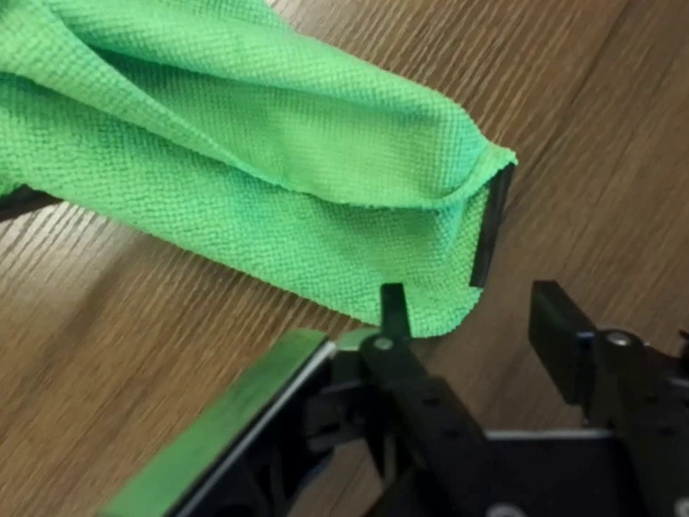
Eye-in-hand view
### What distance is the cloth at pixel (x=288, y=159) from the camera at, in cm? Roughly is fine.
17

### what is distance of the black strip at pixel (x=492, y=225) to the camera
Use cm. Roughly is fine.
18

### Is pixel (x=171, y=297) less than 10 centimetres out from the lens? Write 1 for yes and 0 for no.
0

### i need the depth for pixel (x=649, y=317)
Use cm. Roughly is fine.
21

